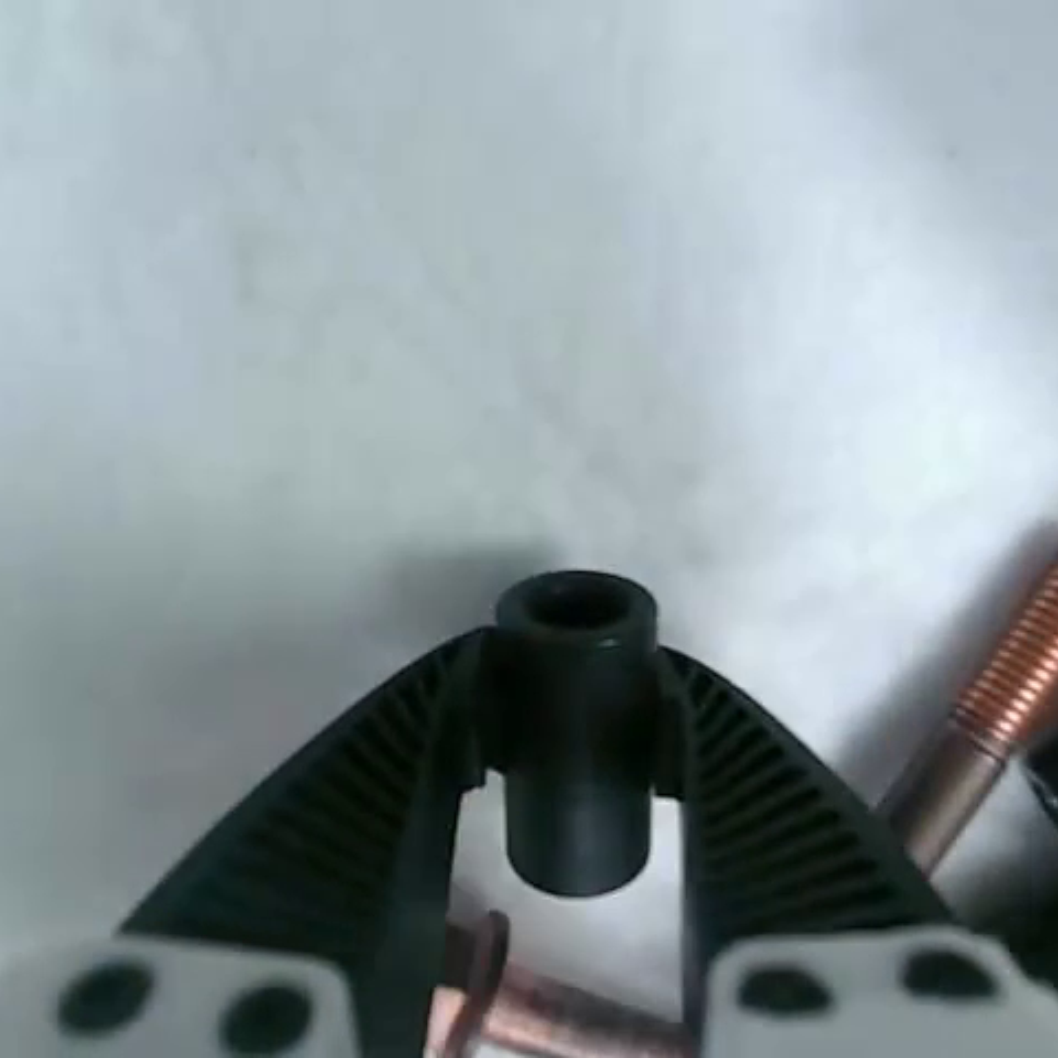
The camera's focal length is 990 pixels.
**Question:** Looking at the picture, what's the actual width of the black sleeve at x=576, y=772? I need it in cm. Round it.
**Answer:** about 2 centimetres

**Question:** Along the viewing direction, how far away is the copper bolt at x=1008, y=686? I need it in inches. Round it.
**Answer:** about 5 inches

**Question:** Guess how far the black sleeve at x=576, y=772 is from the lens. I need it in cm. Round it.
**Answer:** about 12 centimetres

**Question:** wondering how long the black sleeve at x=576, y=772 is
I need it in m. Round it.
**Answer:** about 0.04 metres

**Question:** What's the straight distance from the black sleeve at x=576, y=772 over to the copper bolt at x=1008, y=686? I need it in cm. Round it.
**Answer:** about 5 centimetres

